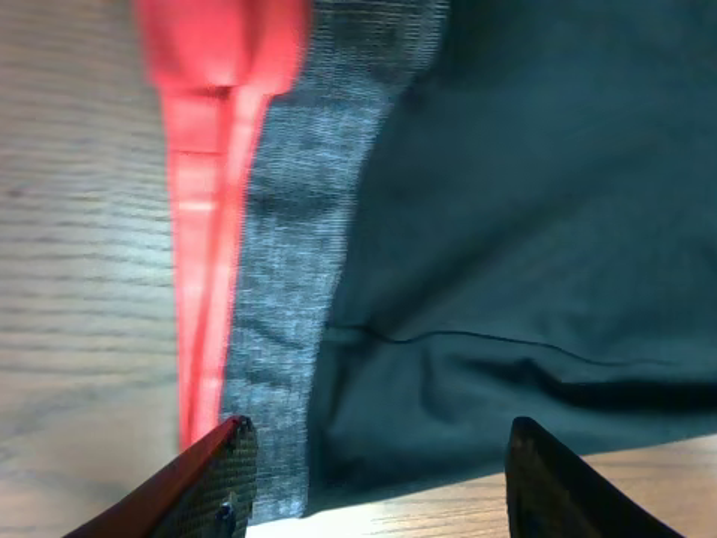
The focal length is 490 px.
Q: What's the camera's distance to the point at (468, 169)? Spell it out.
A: eighteen centimetres
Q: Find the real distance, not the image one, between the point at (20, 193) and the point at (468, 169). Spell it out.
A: fifteen centimetres
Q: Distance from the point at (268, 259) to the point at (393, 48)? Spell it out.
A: eight centimetres
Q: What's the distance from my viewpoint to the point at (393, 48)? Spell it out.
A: sixteen centimetres
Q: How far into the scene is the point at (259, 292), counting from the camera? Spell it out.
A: seventeen centimetres
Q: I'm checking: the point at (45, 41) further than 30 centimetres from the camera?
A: no
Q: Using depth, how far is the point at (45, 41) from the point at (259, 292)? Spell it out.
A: ten centimetres
